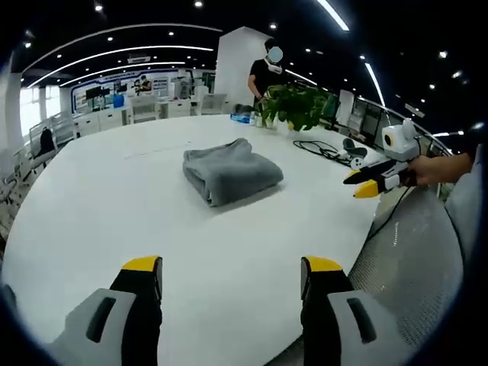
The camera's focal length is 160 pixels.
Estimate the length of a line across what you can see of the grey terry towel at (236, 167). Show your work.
Actual size ≈ 17.3 cm
Edge pixels: (191, 182), (265, 158)
Size in pixels = sqrt((265 - 191)^2 + (182 - 158)^2) = 78 px
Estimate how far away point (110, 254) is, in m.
0.161
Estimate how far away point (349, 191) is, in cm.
40.3
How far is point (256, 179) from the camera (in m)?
0.316
